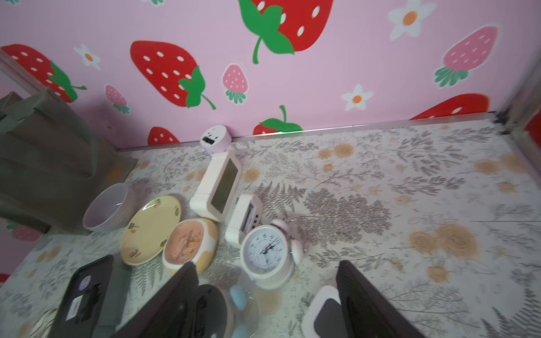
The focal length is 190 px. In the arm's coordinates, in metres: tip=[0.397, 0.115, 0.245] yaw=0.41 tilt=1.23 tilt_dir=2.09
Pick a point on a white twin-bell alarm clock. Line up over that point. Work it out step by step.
White twin-bell alarm clock: at (265, 254)
Spot straight below the gripper: (315, 322)
Offset right in the picture ≈ -0.062 m
Offset up in the picture ≈ 0.077 m
Picture right, in the arm's axes = (cos(yaw), sin(yaw)) = (cos(0.41), sin(0.41)) = (0.917, 0.399)
Picture up, in the arm's axes = (-sin(yaw), cos(yaw)) = (-0.399, 0.917)
Move = offset right * picture right + offset up * picture up = -0.062 * (0.917, 0.399) + 0.077 * (-0.399, 0.917) = (-0.088, 0.046) m
Target = tip + move = (0.397, 0.115) + (-0.088, 0.046) = (0.309, 0.161) m
Distance to move = sqrt((-0.088)^2 + 0.046^2) = 0.099 m
Lined up before moving (within 0.02 m)? 0.099 >= 0.02, so no
